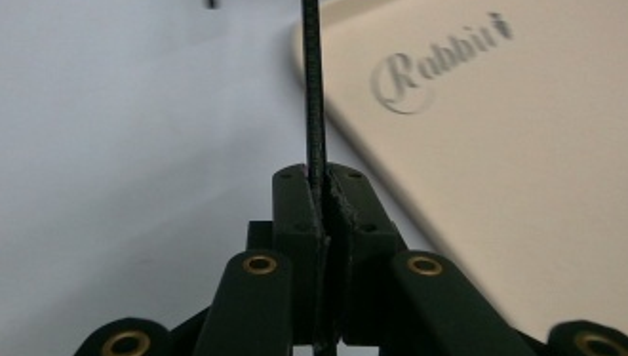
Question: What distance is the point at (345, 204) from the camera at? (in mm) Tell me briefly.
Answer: The point at (345, 204) lies at roughly 85mm from the camera.

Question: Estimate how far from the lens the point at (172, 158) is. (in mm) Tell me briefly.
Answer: The point at (172, 158) is at a depth of 167mm.

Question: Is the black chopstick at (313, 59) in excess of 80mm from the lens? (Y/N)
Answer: Y

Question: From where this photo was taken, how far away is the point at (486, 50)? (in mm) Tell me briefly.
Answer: Looking through the camera, the point at (486, 50) is about 229mm away.

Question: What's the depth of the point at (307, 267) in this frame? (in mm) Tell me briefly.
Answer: The distance from the camera to the point at (307, 267) is 76mm.

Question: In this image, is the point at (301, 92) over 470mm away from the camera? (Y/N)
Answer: N

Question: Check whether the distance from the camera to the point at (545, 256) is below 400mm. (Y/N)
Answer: Y

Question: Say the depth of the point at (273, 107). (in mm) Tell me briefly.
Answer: Along the camera's viewing axis, the point at (273, 107) is 186mm out.

